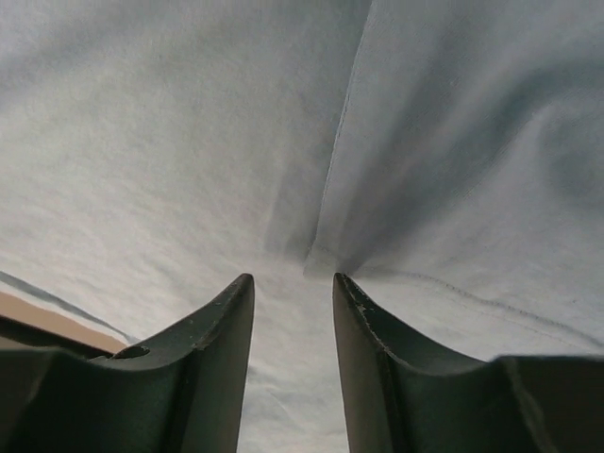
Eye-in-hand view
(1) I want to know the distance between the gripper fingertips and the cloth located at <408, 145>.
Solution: around 0.067 m
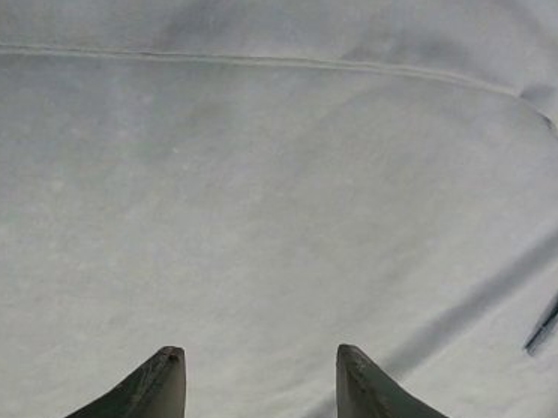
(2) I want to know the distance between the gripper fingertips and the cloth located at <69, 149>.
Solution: around 0.093 m
